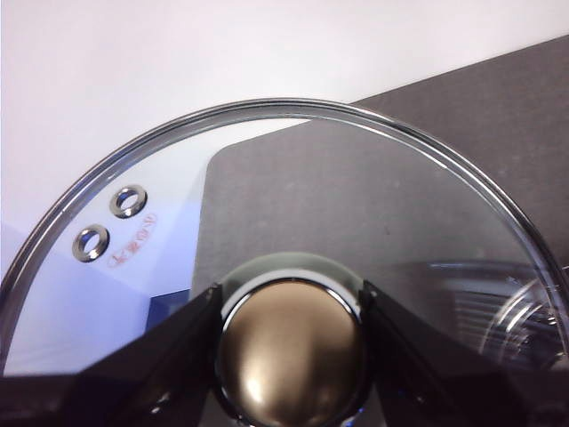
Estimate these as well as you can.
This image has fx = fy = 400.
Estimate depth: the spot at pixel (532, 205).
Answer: 20.9 inches
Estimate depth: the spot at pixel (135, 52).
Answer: 27.0 inches
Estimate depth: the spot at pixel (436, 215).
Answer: 21.3 inches
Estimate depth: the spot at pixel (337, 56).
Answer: 26.7 inches
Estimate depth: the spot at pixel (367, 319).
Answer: 4.6 inches
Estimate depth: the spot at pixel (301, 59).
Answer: 27.0 inches
